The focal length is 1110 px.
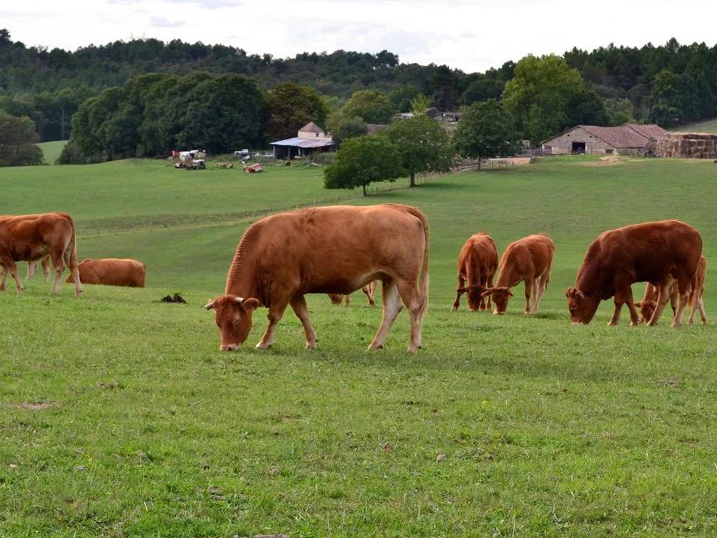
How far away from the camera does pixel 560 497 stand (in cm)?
929

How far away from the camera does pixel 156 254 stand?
54.0 m

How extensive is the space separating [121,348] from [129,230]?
50.4m

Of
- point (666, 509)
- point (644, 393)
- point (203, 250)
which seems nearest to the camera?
point (666, 509)

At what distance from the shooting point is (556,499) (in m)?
9.23

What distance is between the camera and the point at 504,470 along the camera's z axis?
9.99m

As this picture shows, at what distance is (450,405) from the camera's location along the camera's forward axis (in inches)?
500

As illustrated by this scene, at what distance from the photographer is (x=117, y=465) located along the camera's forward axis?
9.77 meters

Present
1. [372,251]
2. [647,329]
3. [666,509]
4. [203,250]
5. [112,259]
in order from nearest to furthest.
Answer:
1. [666,509]
2. [372,251]
3. [647,329]
4. [112,259]
5. [203,250]

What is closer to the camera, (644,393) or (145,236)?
(644,393)

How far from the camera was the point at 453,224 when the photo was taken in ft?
207

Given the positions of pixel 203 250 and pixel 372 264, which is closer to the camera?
pixel 372 264

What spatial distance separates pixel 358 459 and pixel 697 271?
16765mm

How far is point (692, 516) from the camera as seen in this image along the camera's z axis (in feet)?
29.4

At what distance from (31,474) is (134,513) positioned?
129 centimetres

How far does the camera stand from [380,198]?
78.0m

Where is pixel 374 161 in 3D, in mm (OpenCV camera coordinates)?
(1128, -7653, 79183)

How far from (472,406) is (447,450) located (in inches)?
77.4

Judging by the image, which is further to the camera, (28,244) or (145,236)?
(145,236)

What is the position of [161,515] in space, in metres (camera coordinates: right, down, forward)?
(-1.53, 1.92, 8.54)

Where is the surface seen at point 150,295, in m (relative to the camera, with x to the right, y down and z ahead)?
(-4.95, 0.63, 26.17)

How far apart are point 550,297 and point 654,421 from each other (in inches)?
1066

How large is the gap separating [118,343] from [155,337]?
40.5 inches
